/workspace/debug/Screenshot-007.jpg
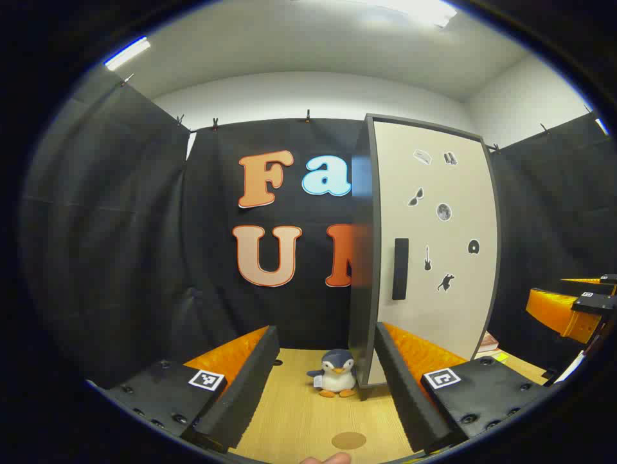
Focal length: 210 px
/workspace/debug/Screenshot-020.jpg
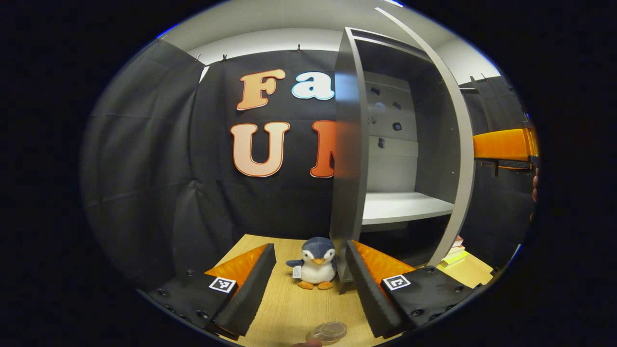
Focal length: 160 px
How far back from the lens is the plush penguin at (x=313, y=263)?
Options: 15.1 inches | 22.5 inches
15.1 inches
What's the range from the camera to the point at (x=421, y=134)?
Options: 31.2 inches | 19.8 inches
19.8 inches
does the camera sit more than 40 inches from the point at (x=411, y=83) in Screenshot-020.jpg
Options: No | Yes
No
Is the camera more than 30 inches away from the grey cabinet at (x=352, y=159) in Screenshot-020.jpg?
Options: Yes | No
No
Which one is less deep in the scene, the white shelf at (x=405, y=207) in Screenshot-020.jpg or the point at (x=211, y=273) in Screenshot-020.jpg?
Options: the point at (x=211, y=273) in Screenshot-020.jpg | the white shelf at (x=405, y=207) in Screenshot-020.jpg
the point at (x=211, y=273) in Screenshot-020.jpg
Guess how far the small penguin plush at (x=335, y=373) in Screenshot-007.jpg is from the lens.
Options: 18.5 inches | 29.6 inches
18.5 inches
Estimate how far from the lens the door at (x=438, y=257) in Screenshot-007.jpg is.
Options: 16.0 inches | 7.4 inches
16.0 inches
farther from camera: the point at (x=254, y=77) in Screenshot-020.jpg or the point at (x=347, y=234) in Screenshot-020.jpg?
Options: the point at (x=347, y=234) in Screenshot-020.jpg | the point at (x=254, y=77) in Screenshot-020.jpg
the point at (x=254, y=77) in Screenshot-020.jpg
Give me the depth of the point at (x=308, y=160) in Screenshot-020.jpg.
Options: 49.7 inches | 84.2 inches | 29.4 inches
29.4 inches
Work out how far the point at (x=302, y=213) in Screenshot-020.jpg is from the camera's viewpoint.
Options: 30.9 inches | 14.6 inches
30.9 inches
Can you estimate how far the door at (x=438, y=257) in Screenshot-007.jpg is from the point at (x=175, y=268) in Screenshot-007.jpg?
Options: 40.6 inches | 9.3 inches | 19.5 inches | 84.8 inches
40.6 inches
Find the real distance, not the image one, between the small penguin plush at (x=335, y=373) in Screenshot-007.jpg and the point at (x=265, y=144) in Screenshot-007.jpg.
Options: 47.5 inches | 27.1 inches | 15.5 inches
47.5 inches
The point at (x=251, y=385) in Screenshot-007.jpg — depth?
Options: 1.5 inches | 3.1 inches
3.1 inches
